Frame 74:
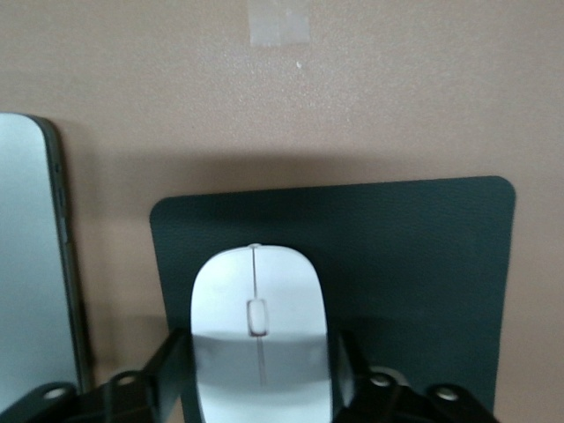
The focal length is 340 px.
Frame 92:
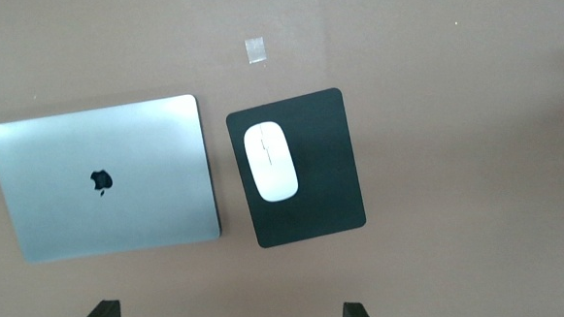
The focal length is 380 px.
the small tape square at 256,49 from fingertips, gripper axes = Right 0.010 m, up 0.192 m, forward 0.355 m
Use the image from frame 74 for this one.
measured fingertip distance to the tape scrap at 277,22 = 0.141 m
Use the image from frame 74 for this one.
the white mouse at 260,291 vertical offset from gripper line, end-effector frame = Up 0.031 m
